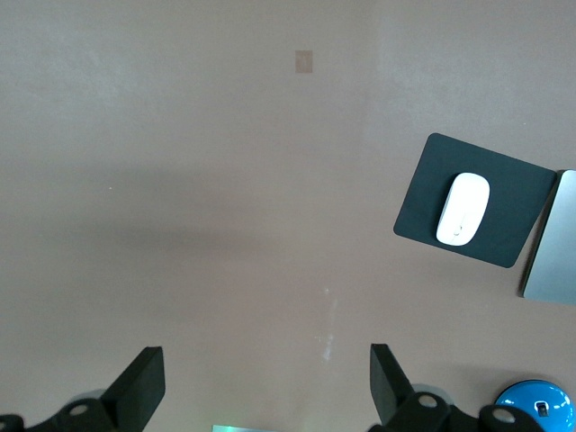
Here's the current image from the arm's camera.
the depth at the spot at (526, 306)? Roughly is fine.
573 mm
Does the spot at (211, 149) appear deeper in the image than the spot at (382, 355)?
Yes
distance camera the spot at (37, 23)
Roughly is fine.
478 mm
